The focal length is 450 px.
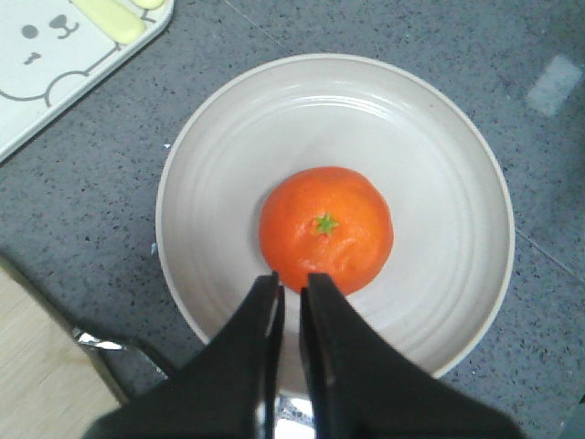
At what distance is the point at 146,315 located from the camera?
0.251 m

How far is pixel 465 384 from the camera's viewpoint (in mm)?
258

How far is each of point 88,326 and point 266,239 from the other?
11.1 centimetres

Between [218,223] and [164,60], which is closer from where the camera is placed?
[218,223]

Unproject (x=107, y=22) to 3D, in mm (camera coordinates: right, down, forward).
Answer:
(-119, -113, 289)

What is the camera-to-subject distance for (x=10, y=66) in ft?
0.919

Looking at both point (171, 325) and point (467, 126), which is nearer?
point (171, 325)

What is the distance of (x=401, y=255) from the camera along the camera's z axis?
276 mm

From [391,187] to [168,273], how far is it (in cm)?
14.6

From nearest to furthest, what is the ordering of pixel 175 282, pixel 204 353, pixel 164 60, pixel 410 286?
pixel 204 353 → pixel 175 282 → pixel 410 286 → pixel 164 60

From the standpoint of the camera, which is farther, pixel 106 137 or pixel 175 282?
pixel 106 137

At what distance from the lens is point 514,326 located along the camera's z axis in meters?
0.269

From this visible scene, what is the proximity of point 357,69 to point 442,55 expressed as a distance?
0.077 m

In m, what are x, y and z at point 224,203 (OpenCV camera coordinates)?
(-0.042, 0.003, 0.273)

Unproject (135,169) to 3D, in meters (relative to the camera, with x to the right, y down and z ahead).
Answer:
(-0.096, -0.018, 0.274)

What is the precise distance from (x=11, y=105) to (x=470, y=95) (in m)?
0.295

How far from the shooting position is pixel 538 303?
10.79 inches

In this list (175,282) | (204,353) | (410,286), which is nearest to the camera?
(204,353)

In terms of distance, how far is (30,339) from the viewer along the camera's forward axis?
0.226 m

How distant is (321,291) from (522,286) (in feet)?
0.712

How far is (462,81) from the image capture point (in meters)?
0.313

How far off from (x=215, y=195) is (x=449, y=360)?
0.160 m

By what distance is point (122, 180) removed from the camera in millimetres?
271
